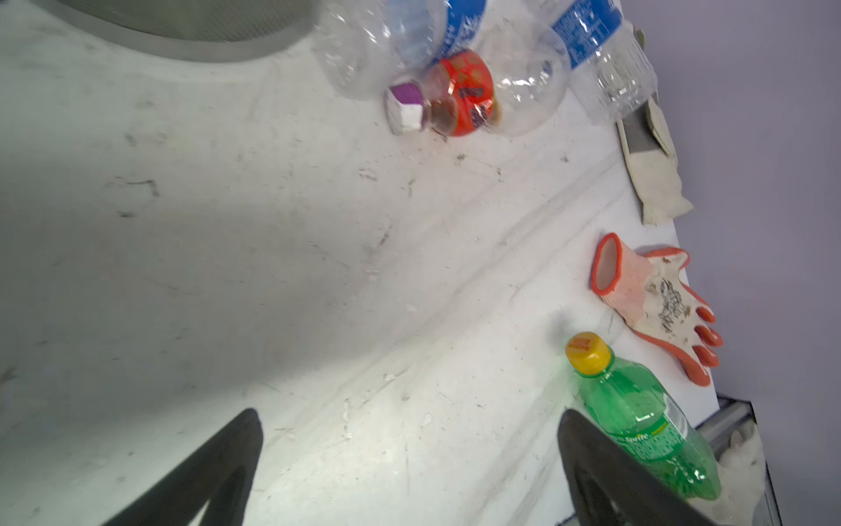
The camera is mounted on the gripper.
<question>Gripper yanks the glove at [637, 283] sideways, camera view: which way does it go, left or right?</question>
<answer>left</answer>
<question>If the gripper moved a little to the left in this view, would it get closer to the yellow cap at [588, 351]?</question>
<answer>no</answer>
